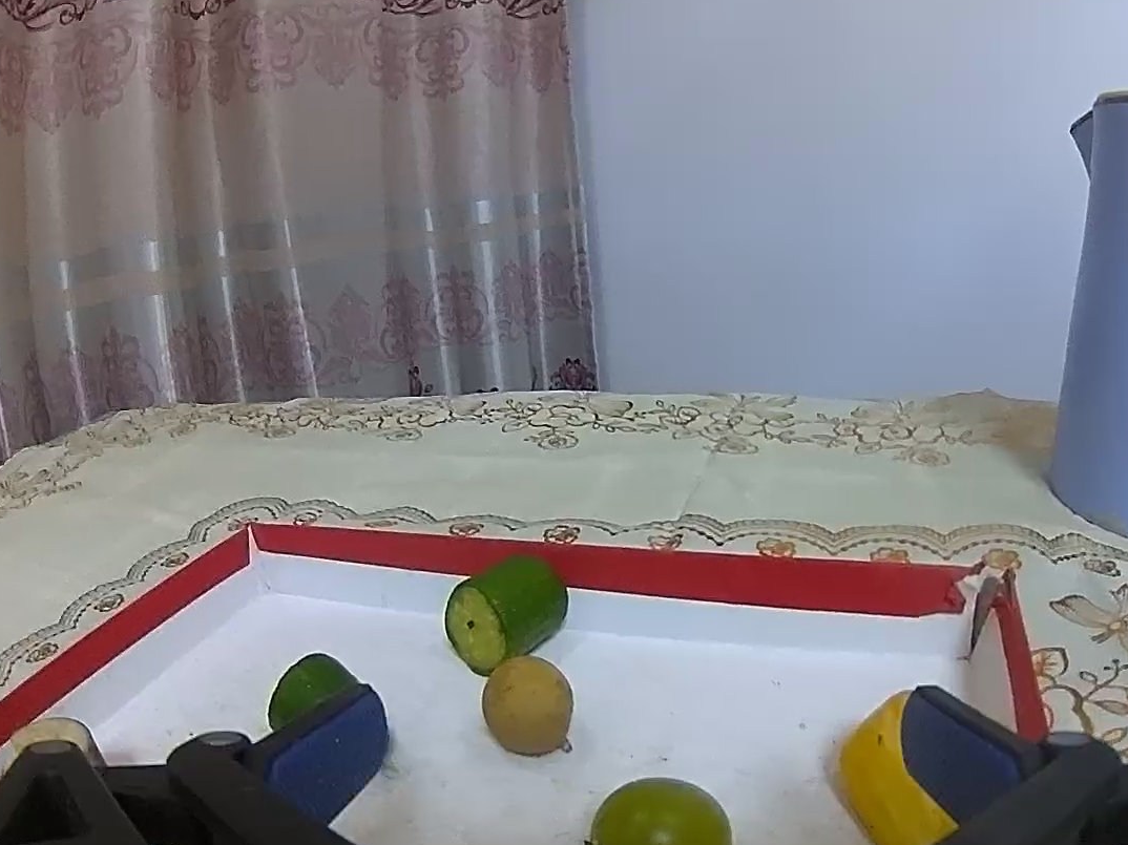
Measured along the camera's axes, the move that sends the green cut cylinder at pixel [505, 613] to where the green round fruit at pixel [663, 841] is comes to 2 in to the right, 1 in down and 4 in back.
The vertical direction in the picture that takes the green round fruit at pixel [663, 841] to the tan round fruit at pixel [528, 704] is up.
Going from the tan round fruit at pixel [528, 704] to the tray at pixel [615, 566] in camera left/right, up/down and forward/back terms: 1 in to the right, 1 in up and 3 in forward.
